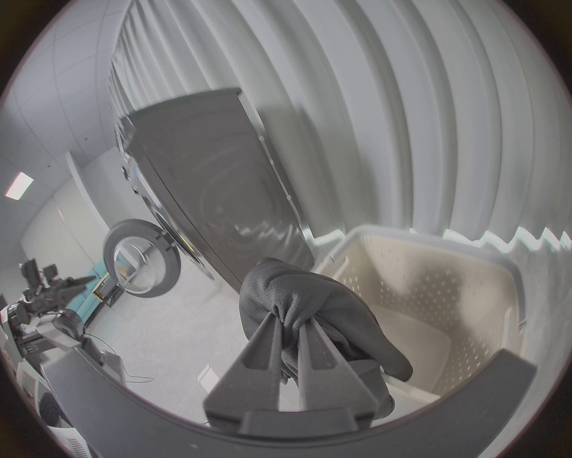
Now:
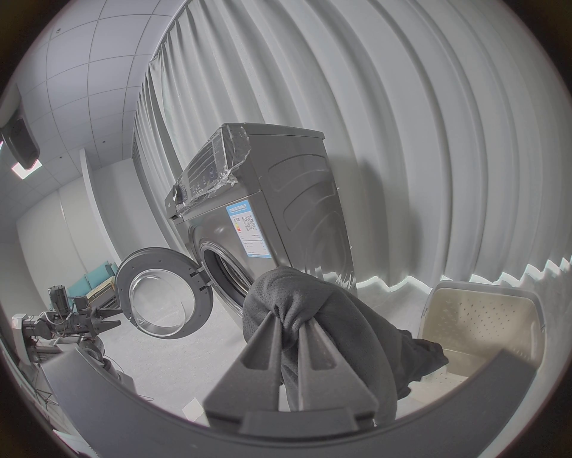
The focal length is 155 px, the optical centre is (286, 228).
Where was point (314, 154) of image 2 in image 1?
[221, 110]
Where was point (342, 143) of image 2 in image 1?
[275, 92]
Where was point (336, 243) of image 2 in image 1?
[256, 191]
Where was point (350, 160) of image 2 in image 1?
[285, 107]
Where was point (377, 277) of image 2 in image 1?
[339, 230]
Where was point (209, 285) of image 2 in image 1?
[174, 246]
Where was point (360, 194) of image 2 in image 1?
[302, 142]
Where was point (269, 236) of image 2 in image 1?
[157, 189]
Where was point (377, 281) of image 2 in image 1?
[339, 235]
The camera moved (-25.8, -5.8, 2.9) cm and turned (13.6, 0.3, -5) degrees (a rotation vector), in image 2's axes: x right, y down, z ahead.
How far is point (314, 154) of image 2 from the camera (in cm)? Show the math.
In image 1: (221, 110)
Lens distortion: too large to triangulate
Depth by eye ≈ 41.9 cm
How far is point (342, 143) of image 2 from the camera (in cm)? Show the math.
In image 1: (275, 92)
Lens distortion: too large to triangulate
Depth by eye ≈ 61.9 cm
